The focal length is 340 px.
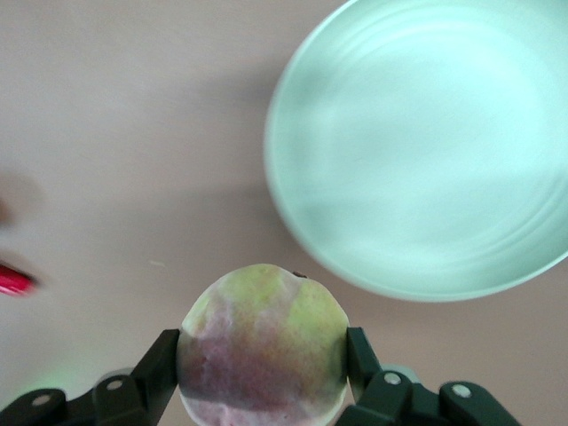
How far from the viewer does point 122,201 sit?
375mm

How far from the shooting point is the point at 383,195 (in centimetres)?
27.0

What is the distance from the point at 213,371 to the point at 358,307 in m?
0.228

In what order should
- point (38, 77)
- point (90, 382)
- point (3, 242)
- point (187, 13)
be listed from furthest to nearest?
point (90, 382) → point (3, 242) → point (38, 77) → point (187, 13)

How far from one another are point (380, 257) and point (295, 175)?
0.099 meters

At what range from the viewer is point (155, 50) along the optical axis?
0.941 feet

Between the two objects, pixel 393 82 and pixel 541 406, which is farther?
pixel 541 406

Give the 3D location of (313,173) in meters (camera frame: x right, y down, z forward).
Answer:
(0.022, -0.033, 0.278)

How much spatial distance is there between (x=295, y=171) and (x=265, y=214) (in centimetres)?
6.1

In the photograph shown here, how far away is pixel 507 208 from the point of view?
0.241m

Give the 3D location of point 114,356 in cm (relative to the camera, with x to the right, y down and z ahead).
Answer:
(-26.1, 21.7, 52.0)

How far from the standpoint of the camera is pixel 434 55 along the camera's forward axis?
0.722 feet

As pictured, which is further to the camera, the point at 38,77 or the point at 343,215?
the point at 38,77

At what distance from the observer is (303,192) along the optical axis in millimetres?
283

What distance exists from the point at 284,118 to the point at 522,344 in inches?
10.76

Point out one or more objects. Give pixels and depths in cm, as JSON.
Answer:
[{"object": "peach", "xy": [264, 346], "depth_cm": 12.4}, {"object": "chili", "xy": [13, 279], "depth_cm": 49.0}, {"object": "plate", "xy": [417, 150], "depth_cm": 24.8}]

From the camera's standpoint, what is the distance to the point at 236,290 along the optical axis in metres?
0.141

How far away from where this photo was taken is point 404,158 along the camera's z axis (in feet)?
0.832
